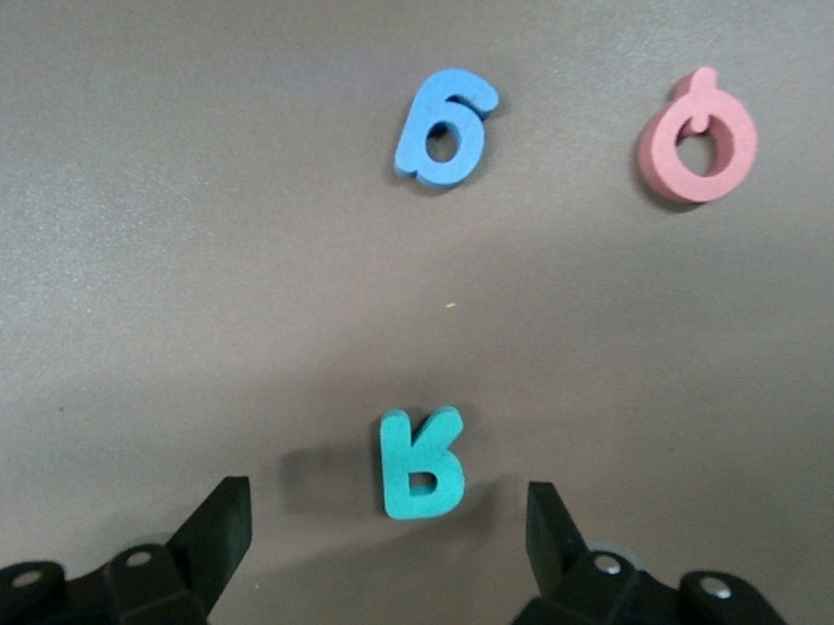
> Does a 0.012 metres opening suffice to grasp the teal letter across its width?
nope
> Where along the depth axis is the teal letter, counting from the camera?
About 0.152 metres.
